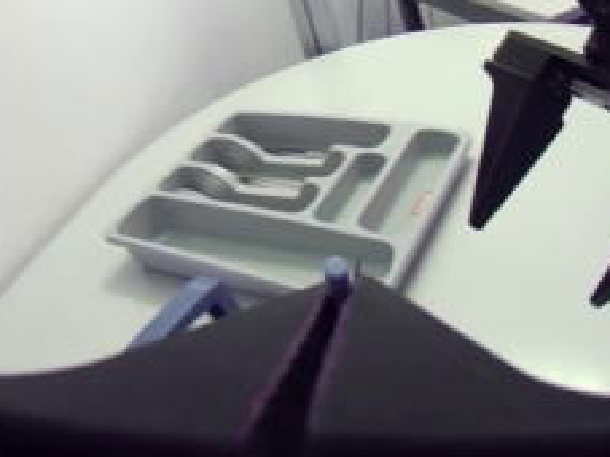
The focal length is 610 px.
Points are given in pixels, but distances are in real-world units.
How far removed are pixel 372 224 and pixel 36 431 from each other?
1.978 ft

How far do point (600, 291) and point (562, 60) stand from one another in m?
0.112

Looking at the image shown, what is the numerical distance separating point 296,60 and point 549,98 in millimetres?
1248

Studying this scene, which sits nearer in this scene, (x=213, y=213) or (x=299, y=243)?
(x=299, y=243)

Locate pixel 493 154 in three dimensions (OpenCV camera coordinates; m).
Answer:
(0.089, -0.034, 0.277)

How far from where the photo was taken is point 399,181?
26.86 inches

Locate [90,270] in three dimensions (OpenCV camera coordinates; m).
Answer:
(-0.277, 0.060, 0.754)

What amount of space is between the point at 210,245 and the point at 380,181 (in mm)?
216

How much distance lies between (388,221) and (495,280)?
15.2cm

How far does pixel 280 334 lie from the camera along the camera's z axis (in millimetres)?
78

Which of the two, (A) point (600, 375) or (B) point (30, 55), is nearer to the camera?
(A) point (600, 375)

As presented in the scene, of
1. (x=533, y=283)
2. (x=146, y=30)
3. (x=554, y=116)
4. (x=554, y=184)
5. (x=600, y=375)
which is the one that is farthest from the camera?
(x=146, y=30)

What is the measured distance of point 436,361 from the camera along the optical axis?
2.53 inches

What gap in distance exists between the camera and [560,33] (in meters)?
0.884

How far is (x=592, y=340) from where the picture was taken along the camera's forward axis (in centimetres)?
45.6

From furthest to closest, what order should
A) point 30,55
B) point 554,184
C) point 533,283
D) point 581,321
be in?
point 30,55 > point 554,184 > point 533,283 > point 581,321

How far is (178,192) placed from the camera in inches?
30.65

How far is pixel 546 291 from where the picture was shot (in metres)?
0.513

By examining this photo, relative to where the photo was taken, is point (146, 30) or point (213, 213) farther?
point (146, 30)

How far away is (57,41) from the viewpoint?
84.2 centimetres

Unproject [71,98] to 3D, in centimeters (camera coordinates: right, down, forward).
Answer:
(-36.4, -19.0, 87.8)

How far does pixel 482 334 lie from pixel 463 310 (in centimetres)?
3.5

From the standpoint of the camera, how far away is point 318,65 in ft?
3.443
